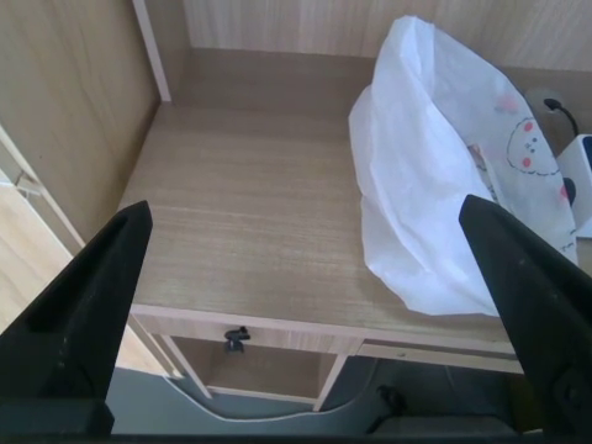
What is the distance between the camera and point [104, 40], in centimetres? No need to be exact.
43 cm, roughly.
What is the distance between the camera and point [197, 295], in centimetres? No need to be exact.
41 cm, roughly.
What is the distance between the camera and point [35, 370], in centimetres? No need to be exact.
7 cm, roughly.
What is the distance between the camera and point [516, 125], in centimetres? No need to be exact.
49 cm, roughly.
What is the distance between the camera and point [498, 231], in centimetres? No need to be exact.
12 cm, roughly.
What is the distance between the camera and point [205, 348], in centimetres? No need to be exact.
84 cm, roughly.
